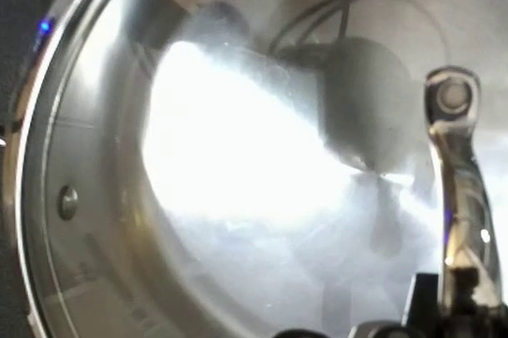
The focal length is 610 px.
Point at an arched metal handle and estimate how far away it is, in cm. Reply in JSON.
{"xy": [469, 280], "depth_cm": 15.1}
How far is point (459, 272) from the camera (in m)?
0.152
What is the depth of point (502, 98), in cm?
28.9
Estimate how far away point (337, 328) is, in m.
0.330
